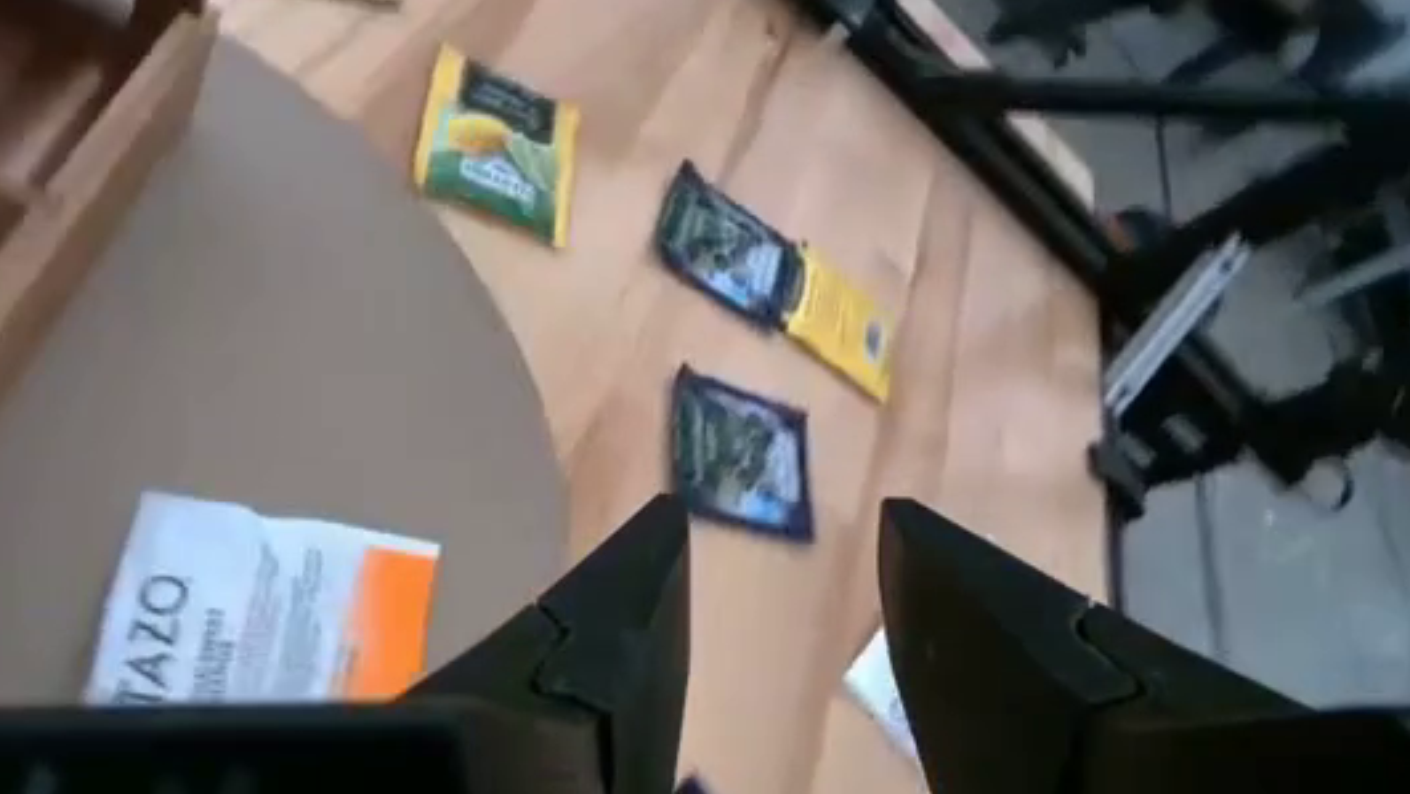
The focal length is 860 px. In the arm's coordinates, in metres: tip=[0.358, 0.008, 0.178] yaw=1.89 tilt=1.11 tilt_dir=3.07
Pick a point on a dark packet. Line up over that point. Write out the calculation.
Dark packet: at (736, 434)
Where the gripper would land: (336, 782)
Offset right in the image ≈ 0.128 m
Offset up in the image ≈ 0.154 m
Image right, in the arm's axes = (cos(yaw), sin(yaw)) = (cos(1.89), sin(1.89)) = (-0.314, 0.949)
Image up, in the arm's axes = (-sin(yaw), cos(yaw)) = (-0.949, -0.314)
Move = offset right × image right + offset up × image up = 0.128 × (-0.314, 0.949) + 0.154 × (-0.949, -0.314) = (-0.186, 0.073) m
Goal = tip + move = (0.358, 0.008) + (-0.186, 0.073) = (0.172, 0.081) m
Length of the move = √((-0.186)² + 0.073²) = 0.200 m
Already lined up (within 0.02 m)? 0.200 ≥ 0.02, so no
